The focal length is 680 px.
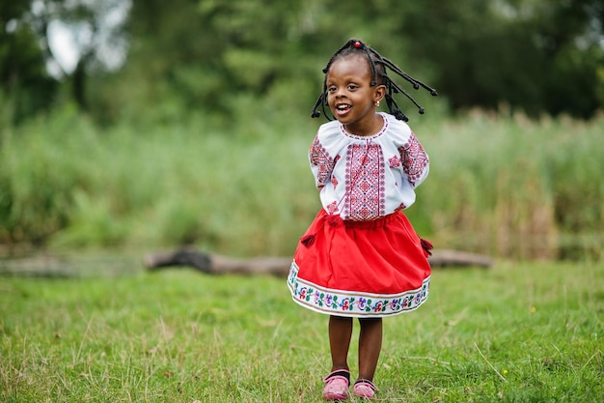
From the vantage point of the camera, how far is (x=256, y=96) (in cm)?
2450

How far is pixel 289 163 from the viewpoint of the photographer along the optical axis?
10414mm

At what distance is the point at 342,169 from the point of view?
3.24m

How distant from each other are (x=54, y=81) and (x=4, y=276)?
19242 millimetres

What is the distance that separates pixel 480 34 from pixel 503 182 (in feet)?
70.2

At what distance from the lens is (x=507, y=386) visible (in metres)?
3.00

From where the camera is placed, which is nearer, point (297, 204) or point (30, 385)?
point (30, 385)

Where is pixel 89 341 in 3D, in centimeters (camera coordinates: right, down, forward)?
(-134, 88, 425)

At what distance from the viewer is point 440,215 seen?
9.46 m

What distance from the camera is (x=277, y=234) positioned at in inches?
379

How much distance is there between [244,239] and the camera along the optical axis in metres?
9.89

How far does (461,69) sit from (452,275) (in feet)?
78.3

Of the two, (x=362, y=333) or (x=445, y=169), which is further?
(x=445, y=169)

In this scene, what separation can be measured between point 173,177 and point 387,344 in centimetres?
848

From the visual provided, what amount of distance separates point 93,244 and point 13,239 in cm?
120

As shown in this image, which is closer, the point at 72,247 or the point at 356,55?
the point at 356,55

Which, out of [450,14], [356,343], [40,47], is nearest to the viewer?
[356,343]

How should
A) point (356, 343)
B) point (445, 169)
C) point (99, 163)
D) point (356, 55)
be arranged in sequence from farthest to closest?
point (99, 163)
point (445, 169)
point (356, 343)
point (356, 55)

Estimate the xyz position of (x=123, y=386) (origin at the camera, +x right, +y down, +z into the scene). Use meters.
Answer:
(-0.87, 0.90, 3.28)

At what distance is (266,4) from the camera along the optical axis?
2298 centimetres

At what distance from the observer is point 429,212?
31.2ft

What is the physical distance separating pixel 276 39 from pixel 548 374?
69.8 feet

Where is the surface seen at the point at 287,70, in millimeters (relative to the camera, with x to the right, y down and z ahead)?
(-509, -4470, 23000)
